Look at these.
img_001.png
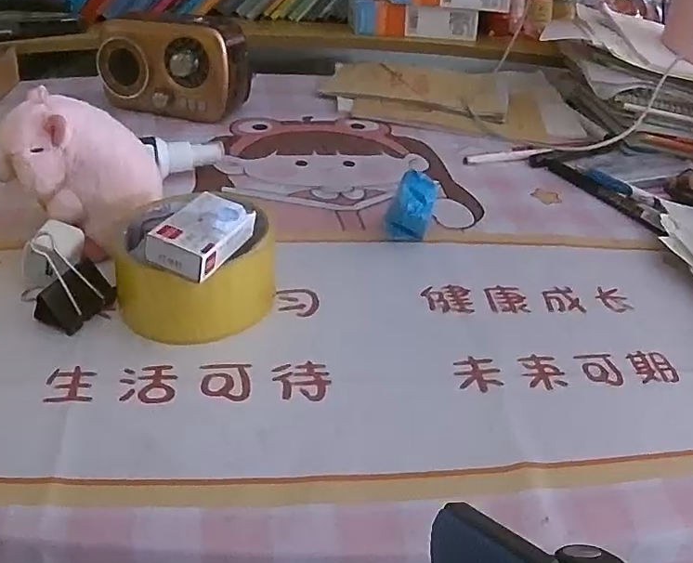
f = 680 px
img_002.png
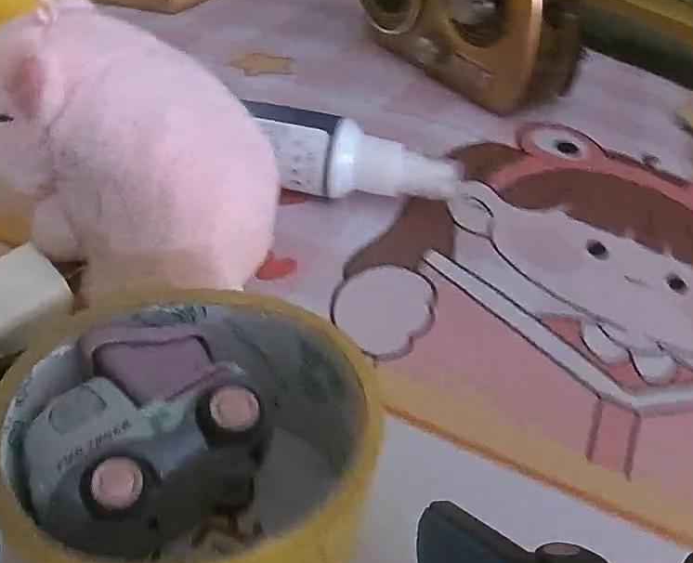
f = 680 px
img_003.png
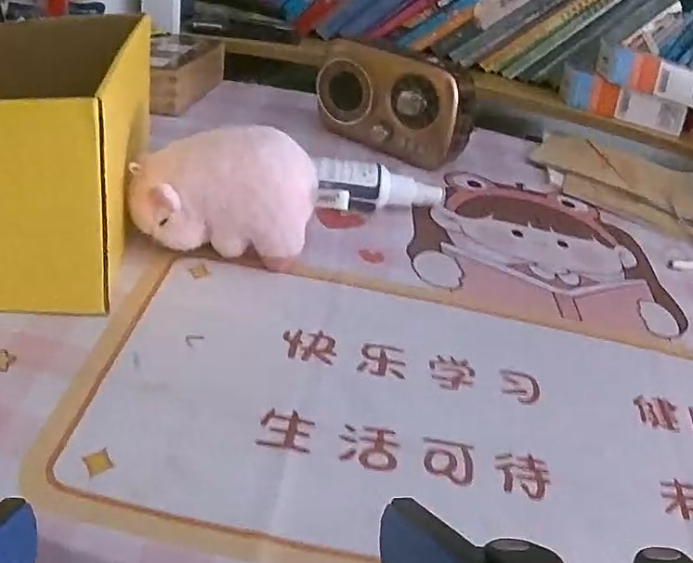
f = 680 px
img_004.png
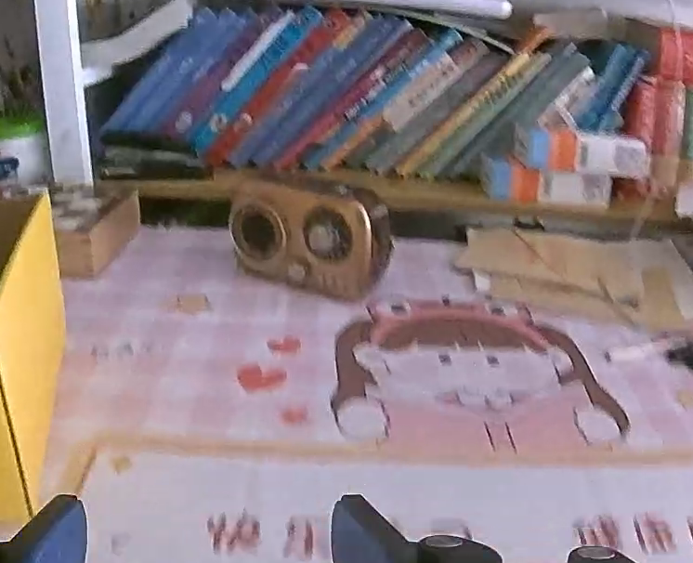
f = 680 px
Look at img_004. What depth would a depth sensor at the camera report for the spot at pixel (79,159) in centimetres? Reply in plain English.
Judging by eye, the spot at pixel (79,159) is 70.4cm from the camera.
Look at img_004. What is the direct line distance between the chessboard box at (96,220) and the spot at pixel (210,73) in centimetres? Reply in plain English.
A straight line from the chessboard box at (96,220) to the spot at pixel (210,73) would be 24.2cm long.
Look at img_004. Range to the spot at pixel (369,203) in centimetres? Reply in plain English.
The range from the camera to the spot at pixel (369,203) is 55.2cm.
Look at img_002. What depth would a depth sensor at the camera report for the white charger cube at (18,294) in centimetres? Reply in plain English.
In camera coordinates, the white charger cube at (18,294) has a depth of 18.7cm.
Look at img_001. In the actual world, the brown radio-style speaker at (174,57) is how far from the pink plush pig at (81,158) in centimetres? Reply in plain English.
The 3D distance between the brown radio-style speaker at (174,57) and the pink plush pig at (81,158) comes to 23.1cm.
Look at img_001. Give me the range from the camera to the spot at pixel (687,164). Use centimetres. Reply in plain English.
In camera coordinates, the spot at pixel (687,164) has a depth of 60.3cm.
